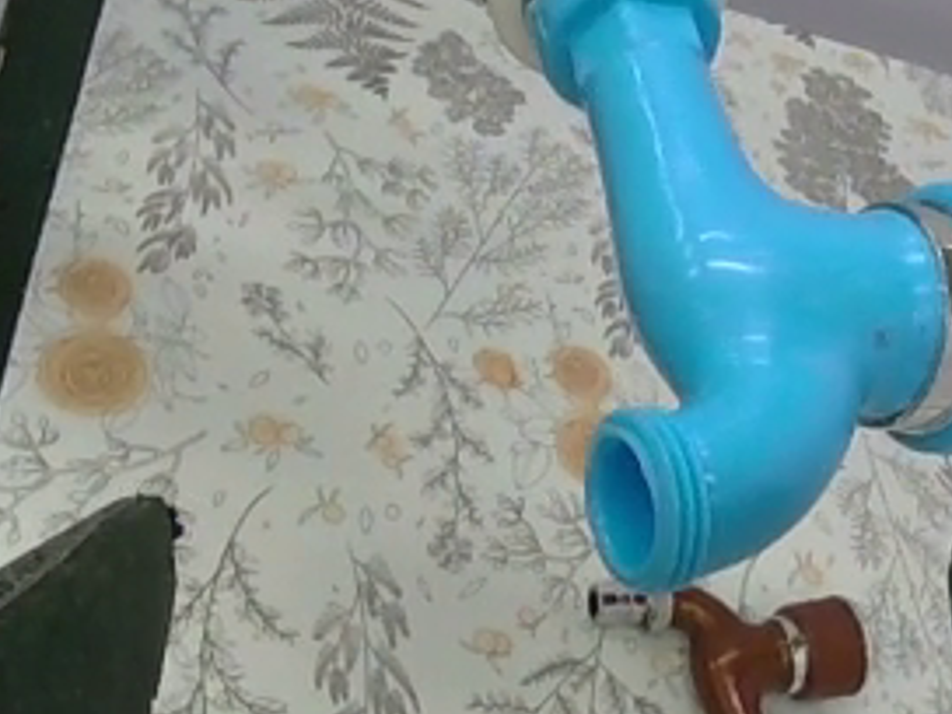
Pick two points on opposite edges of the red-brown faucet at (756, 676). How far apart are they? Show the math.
Real size ≈ 6.9 cm
Edge pixels: (703, 712), (851, 612)
Apparent size = √((851 - 703)² + (712 - 612)²) = 179 px
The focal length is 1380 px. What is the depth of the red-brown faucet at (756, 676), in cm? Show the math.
Distance = focal length · real size / apparent size = 1380 · 6.9 / 179 = 53.2 cm
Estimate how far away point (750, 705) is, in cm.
49.4
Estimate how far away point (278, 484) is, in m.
0.504
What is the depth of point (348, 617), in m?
0.481
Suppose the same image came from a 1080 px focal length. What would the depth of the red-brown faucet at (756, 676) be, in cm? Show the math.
Distance = focal length · real size / apparent size = 1080 · 6.9 / 179 = 41.6 cm
